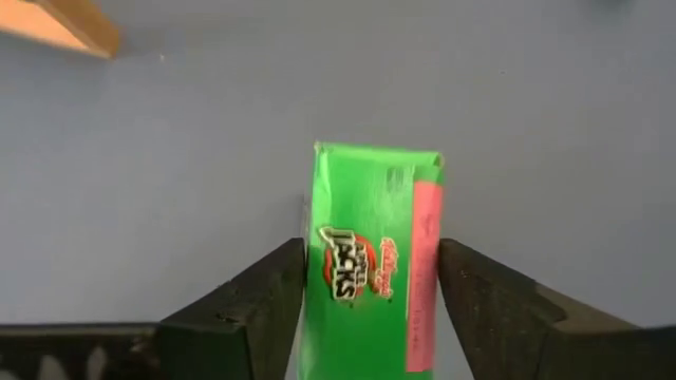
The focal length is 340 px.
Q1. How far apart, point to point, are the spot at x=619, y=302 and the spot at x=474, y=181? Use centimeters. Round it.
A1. 14 cm.

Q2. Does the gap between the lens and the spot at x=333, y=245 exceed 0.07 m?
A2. Yes.

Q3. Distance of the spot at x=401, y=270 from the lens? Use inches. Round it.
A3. 4 in.

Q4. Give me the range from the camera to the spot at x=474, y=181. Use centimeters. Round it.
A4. 24 cm.

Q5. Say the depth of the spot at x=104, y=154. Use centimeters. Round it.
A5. 21 cm.

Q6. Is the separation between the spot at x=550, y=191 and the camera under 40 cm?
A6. Yes.

